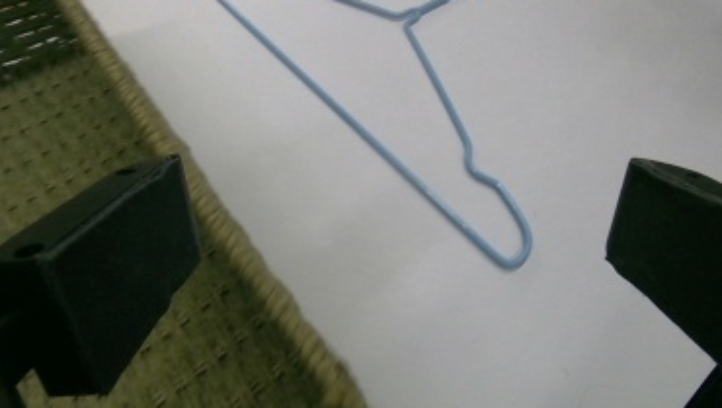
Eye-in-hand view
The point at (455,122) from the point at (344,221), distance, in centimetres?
10.9 centimetres
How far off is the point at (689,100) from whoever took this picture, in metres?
0.316 metres
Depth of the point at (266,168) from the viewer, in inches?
10.8 inches
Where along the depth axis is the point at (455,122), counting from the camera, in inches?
11.6 inches
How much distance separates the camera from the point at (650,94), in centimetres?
31.7 centimetres
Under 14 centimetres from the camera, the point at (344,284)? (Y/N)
N
